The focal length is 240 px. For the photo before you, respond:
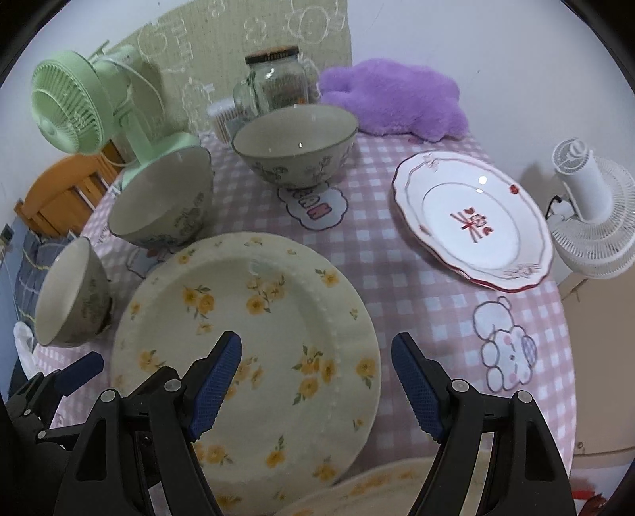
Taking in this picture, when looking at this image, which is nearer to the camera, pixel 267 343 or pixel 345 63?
pixel 267 343

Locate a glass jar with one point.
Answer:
(278, 79)

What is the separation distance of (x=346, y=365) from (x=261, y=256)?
0.098 metres

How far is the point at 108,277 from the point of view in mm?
230

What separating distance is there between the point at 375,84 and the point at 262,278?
295 mm

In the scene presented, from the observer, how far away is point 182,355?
16.6 cm

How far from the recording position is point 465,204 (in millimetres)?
217

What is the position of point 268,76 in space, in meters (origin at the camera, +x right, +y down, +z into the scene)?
(-0.059, -0.248, 0.233)

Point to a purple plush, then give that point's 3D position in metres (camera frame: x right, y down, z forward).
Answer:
(397, 99), at (0.109, -0.230, 0.254)

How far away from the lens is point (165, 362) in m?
0.160

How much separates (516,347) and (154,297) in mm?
301

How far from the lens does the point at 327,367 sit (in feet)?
0.454

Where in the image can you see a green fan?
[91, 111]

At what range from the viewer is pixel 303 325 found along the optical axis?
16.3cm

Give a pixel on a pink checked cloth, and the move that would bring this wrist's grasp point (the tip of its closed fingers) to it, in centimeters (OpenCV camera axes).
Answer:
(417, 310), offset (7.7, -0.7, 4.5)

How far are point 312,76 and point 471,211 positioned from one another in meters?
0.324

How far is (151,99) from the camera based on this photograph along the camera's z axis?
310 millimetres

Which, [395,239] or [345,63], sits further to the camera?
[345,63]

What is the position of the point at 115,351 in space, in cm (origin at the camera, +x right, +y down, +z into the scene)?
(-16.5, 6.6, 14.4)

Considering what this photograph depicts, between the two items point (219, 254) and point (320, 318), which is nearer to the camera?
point (320, 318)

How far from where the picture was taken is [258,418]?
0.143 meters

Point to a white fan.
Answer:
[591,214]
